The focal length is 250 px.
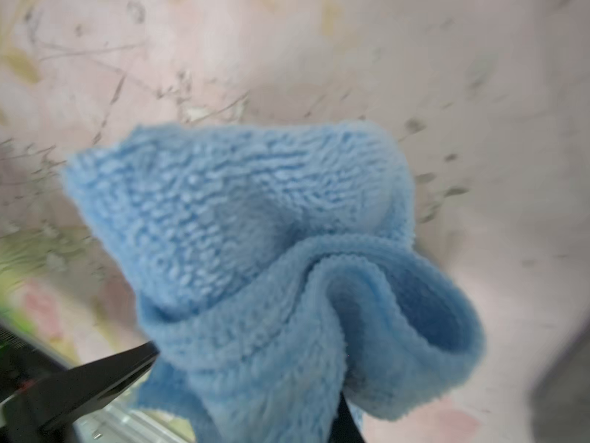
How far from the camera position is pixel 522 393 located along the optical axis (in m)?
0.129

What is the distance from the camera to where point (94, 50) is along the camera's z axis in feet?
0.436

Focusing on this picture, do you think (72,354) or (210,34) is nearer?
(210,34)

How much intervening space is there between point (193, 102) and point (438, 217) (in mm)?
131

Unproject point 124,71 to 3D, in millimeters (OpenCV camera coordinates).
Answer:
(-91, -75, 132)

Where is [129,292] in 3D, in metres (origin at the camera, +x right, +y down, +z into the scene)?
(-0.129, 0.052, 0.194)

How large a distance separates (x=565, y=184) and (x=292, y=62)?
4.63 inches

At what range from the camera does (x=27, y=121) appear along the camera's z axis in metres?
0.164

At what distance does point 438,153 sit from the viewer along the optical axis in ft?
0.340

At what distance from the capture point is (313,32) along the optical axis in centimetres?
10.2

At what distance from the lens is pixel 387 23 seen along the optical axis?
0.308 feet

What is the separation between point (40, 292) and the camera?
0.762 feet

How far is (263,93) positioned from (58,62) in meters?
0.128

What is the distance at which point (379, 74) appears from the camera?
0.100 meters

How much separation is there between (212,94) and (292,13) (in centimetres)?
5.0

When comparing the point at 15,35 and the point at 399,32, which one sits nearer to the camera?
the point at 399,32

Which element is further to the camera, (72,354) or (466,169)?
(72,354)

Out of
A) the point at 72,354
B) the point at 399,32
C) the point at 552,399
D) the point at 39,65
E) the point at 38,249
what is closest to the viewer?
the point at 399,32

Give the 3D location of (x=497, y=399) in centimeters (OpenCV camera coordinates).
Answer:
(10.9, 8.9, 13.4)

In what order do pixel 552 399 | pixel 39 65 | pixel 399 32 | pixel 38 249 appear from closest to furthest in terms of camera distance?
pixel 399 32
pixel 552 399
pixel 39 65
pixel 38 249

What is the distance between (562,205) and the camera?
0.320 ft

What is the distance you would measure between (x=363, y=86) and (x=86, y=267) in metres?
0.236

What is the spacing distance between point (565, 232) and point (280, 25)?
0.141 metres
